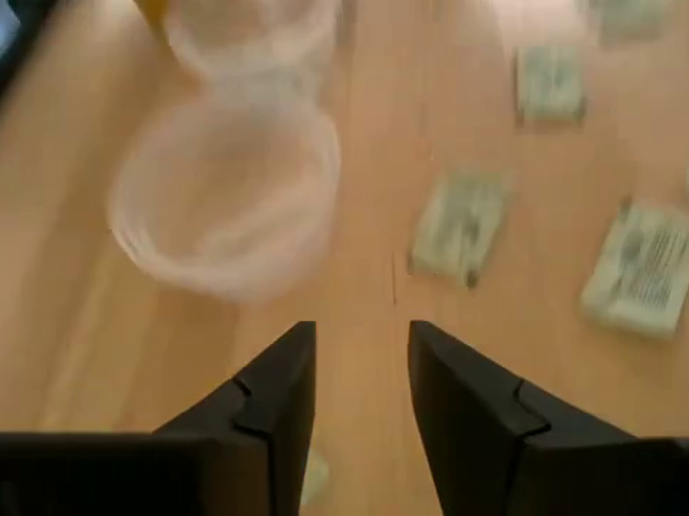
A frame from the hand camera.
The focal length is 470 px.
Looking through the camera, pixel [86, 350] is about 22.7 cm away.
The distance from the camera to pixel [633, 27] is 26.4 cm.
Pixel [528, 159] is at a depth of 23.4 cm.
